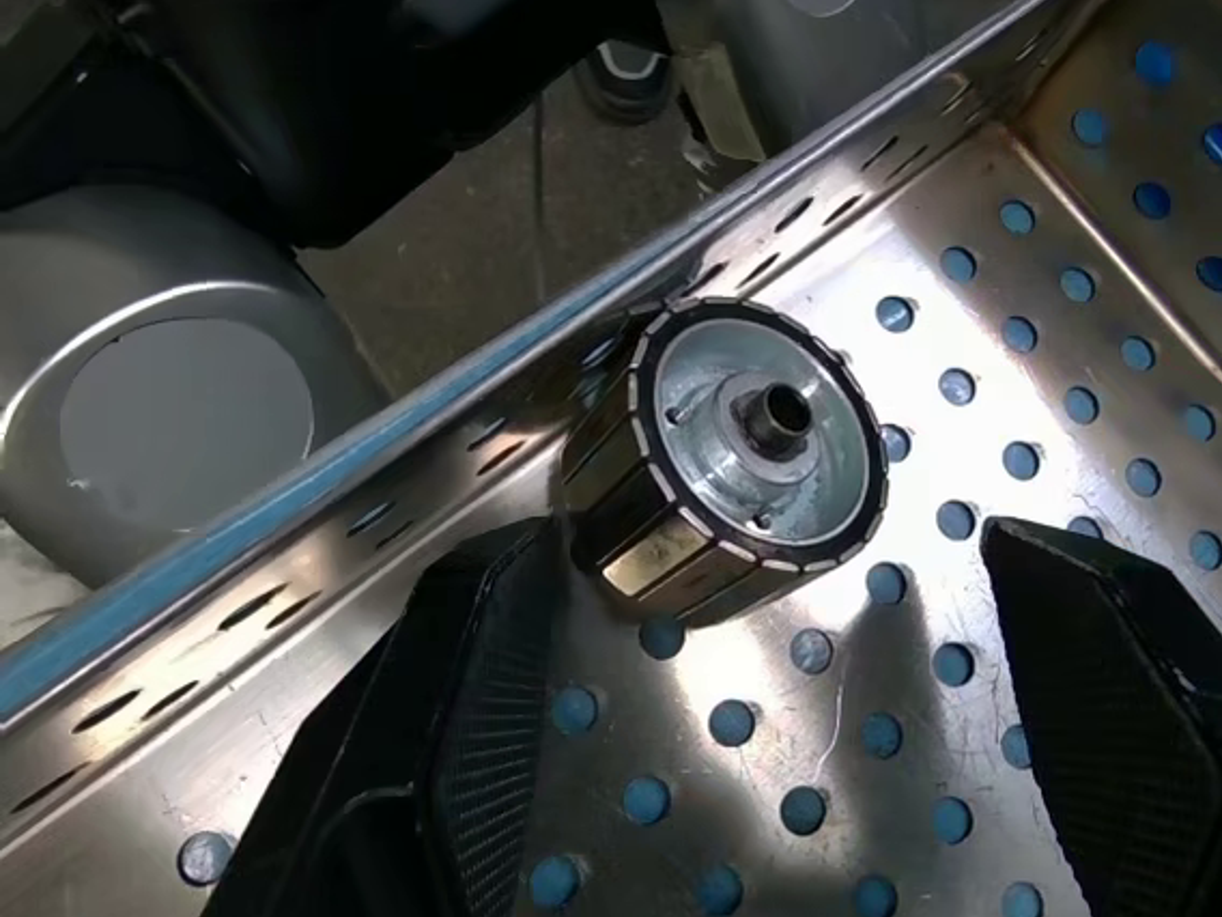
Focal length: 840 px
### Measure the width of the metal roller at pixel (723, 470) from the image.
34 millimetres.

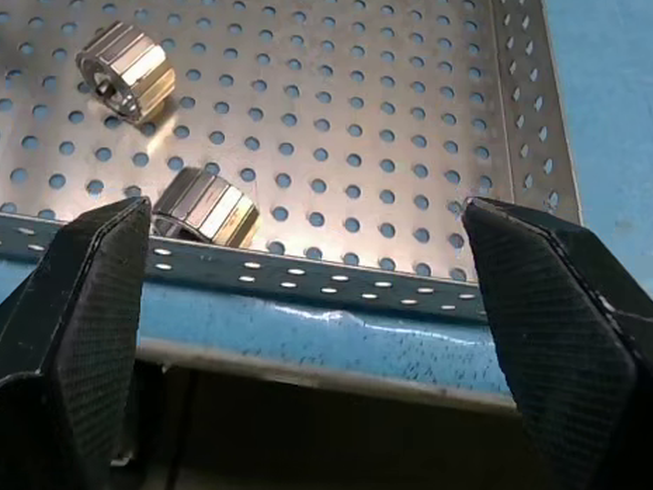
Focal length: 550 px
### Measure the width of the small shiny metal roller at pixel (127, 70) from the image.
35 millimetres.

